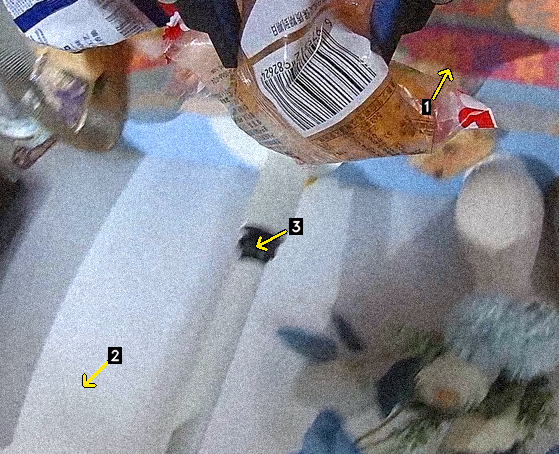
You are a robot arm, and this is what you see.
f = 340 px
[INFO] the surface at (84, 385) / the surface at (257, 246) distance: 28.9 cm
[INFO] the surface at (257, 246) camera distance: 30.8 cm
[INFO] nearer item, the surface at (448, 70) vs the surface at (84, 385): the surface at (448, 70)
